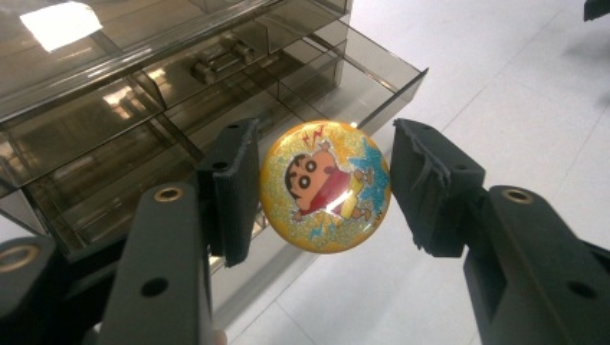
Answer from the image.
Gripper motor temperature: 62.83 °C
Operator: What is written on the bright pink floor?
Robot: The floor isn't bright pink but a pale grey-white, and no writing can be seen on it.
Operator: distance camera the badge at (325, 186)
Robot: approx. 101 millimetres
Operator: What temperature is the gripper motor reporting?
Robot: 62.83 °C
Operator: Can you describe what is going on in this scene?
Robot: A black two-jawed gripper is holding a shiny round badge with a cartoon character on it. Behind it is a see-through, smoky plastic drawer unit with an open drawer. A pale tiled floor is visible to the right and below.
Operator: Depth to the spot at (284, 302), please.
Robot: approx. 177 millimetres
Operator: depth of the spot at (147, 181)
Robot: approx. 215 millimetres
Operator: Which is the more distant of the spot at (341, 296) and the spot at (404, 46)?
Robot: the spot at (404, 46)
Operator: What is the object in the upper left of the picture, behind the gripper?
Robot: It is a translucent smoky-brown plastic drawer unit with a drawer pulled open.
